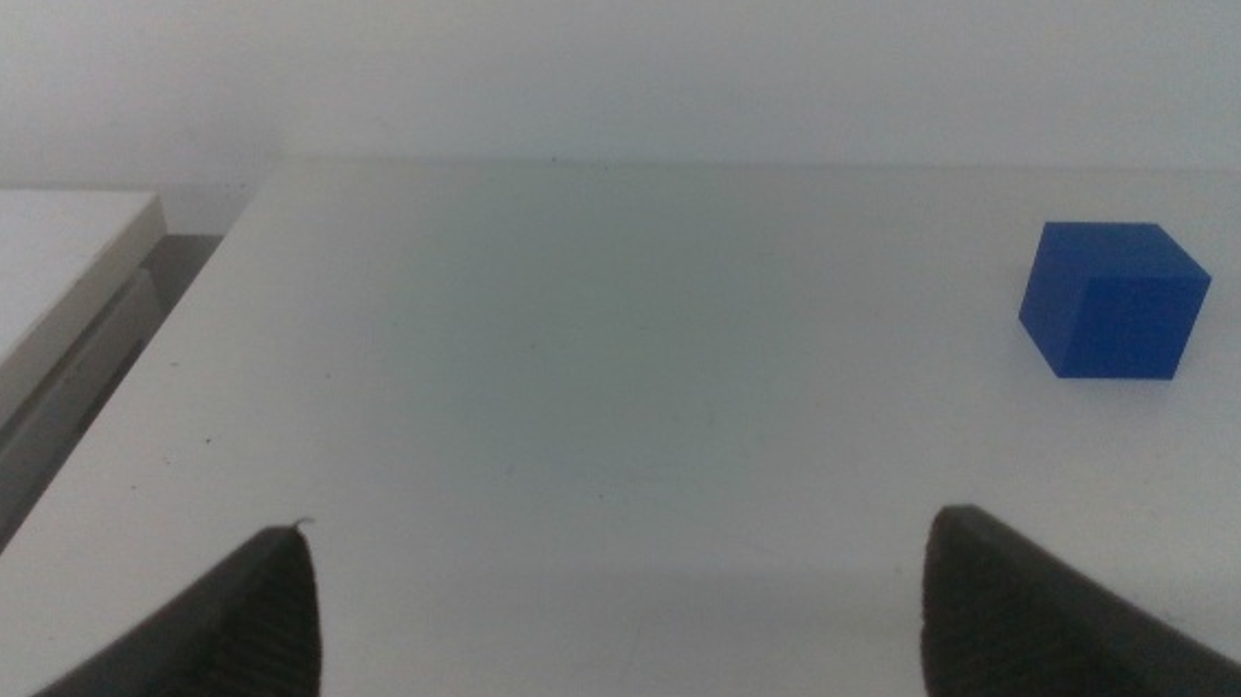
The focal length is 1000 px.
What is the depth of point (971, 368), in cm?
43.5
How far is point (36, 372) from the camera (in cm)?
44.5
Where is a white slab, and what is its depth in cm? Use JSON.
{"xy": [619, 392], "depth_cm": 41.5}
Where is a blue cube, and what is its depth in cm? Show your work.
Location: (1118, 286)
Endpoints: (1112, 375), (1116, 224)
Apparent span = √((1116 - 1112)² + (375 - 224)²) = 151 px
Physical span ≈ 6.6 cm
Distance = focal length · physical span / apparent span = 1000 · 6.6 / 151 = 43.7 cm
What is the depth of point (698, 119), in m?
0.600
